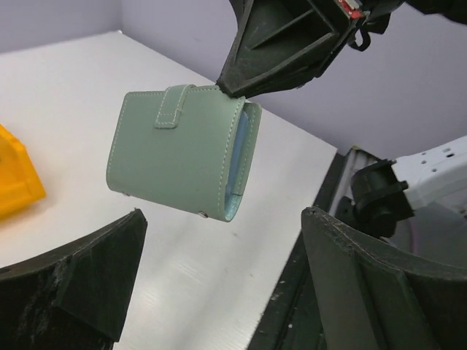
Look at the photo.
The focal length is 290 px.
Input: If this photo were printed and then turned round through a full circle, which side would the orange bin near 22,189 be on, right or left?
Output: Left.
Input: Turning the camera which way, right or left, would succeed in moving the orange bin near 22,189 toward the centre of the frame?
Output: Left.
